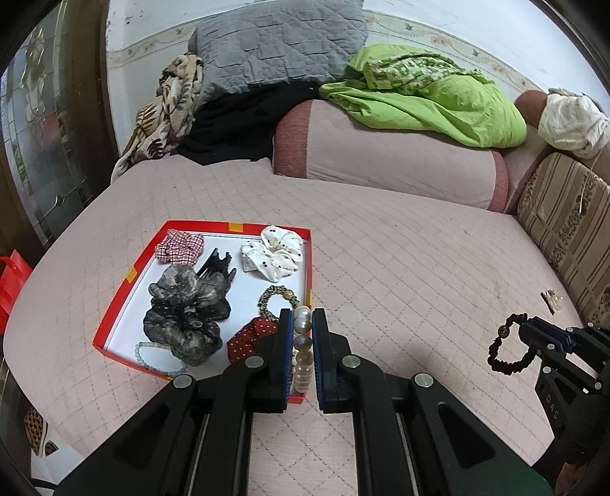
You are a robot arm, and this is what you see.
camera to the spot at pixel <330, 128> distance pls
~56.4 cm.
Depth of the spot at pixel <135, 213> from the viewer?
~44.3 cm.
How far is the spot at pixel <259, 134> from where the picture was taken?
~62.8 cm.
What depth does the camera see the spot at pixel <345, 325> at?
~28.9 cm.
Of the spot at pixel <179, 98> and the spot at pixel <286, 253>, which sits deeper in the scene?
The spot at pixel <179, 98>.
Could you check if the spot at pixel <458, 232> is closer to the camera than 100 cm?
Yes.
